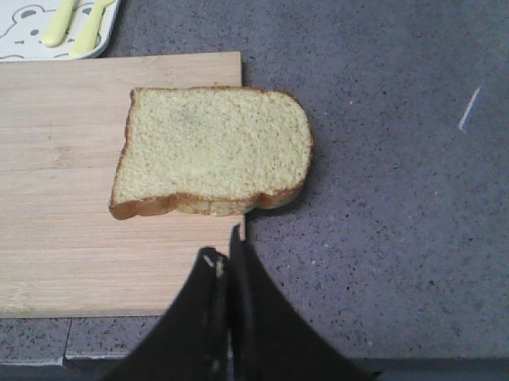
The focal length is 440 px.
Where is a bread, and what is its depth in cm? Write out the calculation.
Location: (216, 150)
Endpoints: (121, 153), (310, 151)
Apparent span = sqrt((310 - 121)**2 + (153 - 151)**2) = 189 px
True span ~ 13.8 cm
Distance from the camera = focal length * true span / apparent span = 440 * 13.8 / 189 = 32.1 cm
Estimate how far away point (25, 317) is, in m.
0.288
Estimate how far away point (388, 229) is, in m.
0.309
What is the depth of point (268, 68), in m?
0.417
